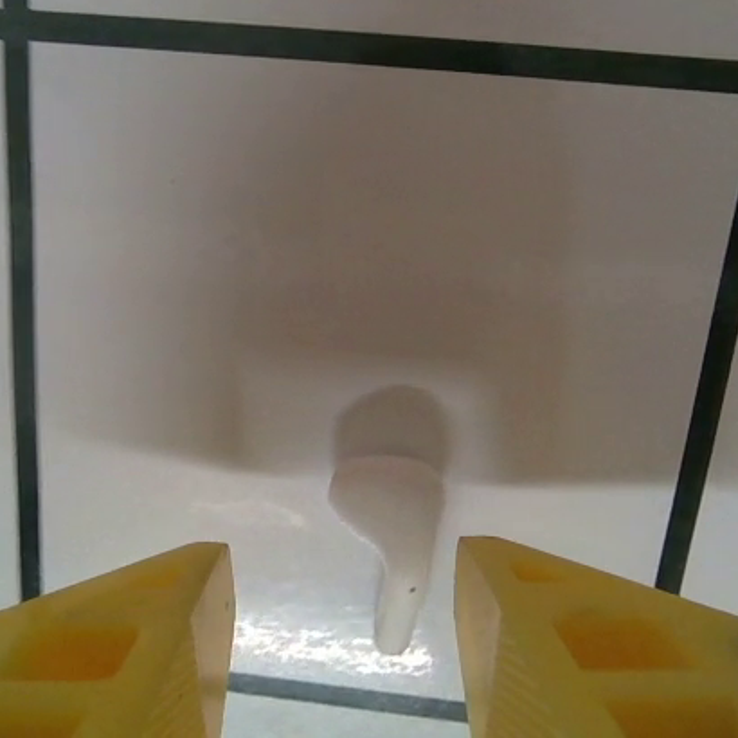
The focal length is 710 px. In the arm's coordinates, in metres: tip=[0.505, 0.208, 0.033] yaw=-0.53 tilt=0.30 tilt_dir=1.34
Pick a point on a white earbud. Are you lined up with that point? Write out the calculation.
White earbud: pixel (391, 521)
Where the gripper would land: (350, 519)
Error right in the image ≈ 0.007 m
Error up in the image ≈ 0.000 m
Image right, in the arm's axes = (cos(yaw), sin(yaw)) = (cos(-0.53), sin(-0.53)) = (0.863, -0.506)
Image up, in the arm's axes = (-sin(yaw), cos(yaw)) = (0.506, 0.863)
Move = error right × image right + error up × image up = 0.007 × (0.863, -0.506) + 0.000 × (0.506, 0.863) = (0.006, -0.004) m
Target = tip + move = (0.505, 0.208) + (0.006, -0.004) = (0.511, 0.204) m
Distance to move = √(0.006² + (-0.004)²) = 0.007 m
Lined up (within 0.02 m)? 0.007 < 0.02, so yes
